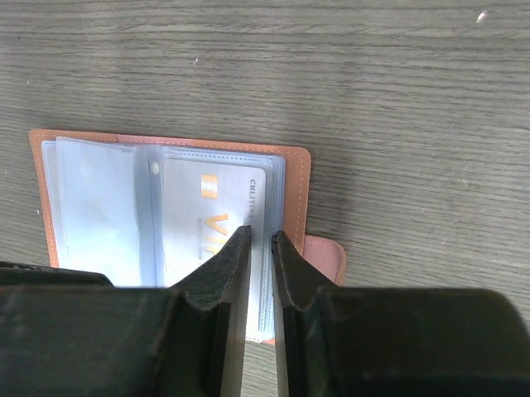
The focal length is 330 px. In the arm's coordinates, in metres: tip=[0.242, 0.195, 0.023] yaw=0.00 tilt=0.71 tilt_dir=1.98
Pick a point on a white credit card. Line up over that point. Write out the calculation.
White credit card: pixel (210, 198)
Going straight down, the gripper lands at: (260, 236)
Gap right in the image ≈ -0.024 m
Gap up in the image ≈ 0.016 m
Image right, in the arm's axes = (cos(yaw), sin(yaw)) = (cos(0.00), sin(0.00)) = (1.000, 0.000)
Image up, in the arm's axes = (-sin(yaw), cos(yaw)) = (0.000, 1.000)
Move = gap right × image right + gap up × image up = -0.024 × (1.000, 0.000) + 0.016 × (0.000, 1.000) = (-0.024, 0.016) m
Goal = tip + move = (0.242, 0.195) + (-0.024, 0.016) = (0.218, 0.211) m
Distance to move = √((-0.024)² + 0.016²) = 0.029 m
Lined up before the move (within 0.02 m)? 0.029 ≥ 0.02, so no
